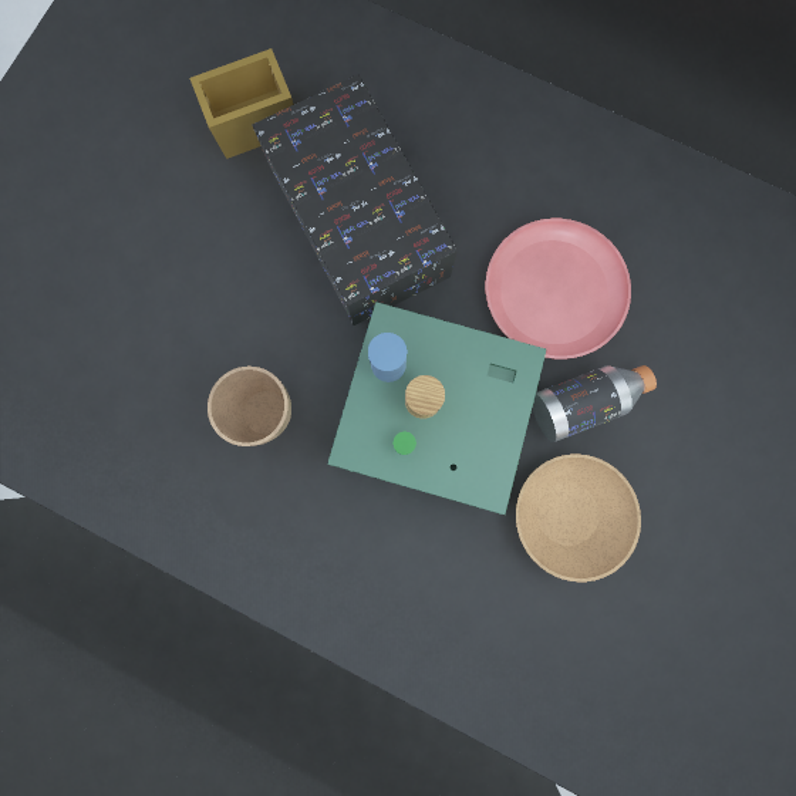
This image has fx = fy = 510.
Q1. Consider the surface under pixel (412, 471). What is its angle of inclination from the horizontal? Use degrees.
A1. 0

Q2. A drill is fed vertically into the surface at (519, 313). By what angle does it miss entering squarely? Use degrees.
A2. 0

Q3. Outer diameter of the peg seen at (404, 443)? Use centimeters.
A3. 2.3

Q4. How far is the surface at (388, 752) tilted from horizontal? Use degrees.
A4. 90

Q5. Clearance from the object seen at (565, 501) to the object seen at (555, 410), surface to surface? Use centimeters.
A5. 1.7

